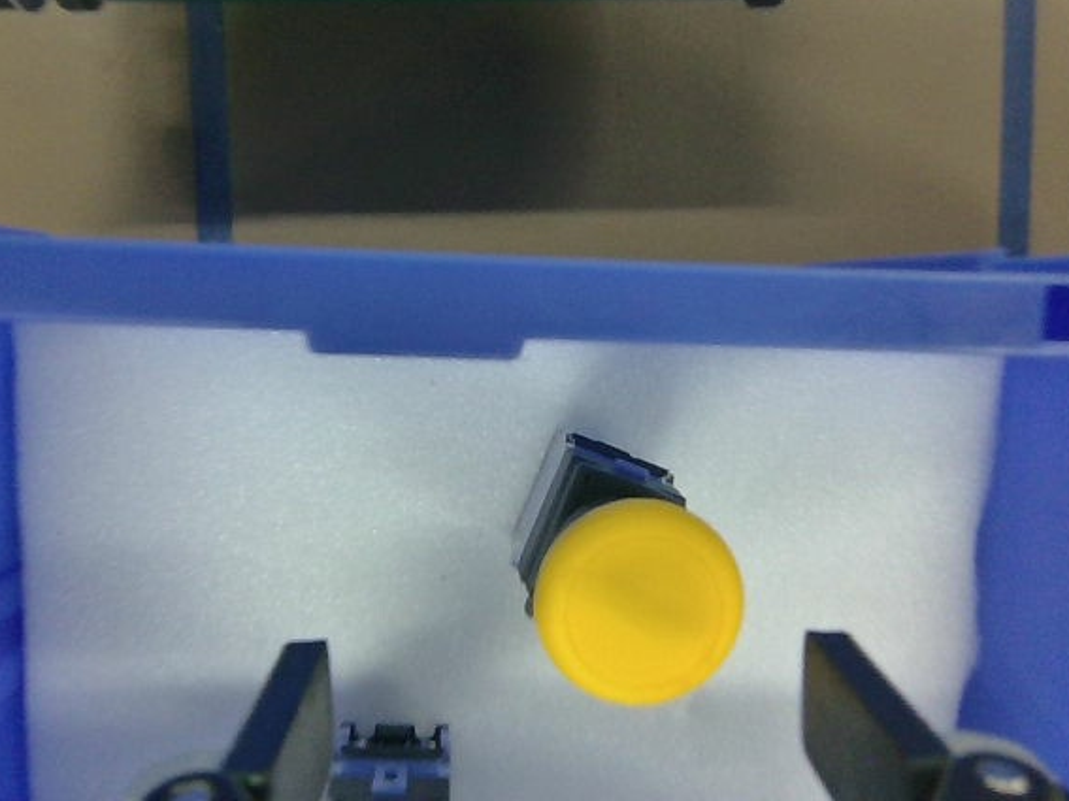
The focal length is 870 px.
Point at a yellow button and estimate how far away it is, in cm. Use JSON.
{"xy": [638, 611], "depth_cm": 16.0}
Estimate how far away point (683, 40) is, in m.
0.26
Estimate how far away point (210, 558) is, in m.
0.23
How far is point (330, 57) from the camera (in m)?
0.25
